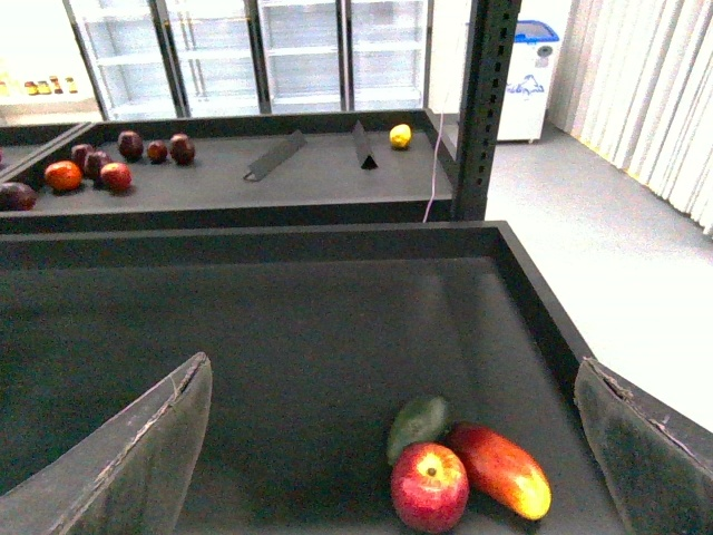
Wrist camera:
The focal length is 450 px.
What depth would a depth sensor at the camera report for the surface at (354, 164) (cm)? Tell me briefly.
Somewhere near 134.8 cm.
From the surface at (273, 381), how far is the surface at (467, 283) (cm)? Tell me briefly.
roughly 40.3 cm
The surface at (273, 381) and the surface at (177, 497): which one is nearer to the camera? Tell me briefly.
I'd say the surface at (177, 497).
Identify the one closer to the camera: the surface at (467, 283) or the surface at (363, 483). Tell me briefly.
The surface at (363, 483) is in front.
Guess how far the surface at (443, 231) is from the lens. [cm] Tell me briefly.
It's 86.7 cm away.
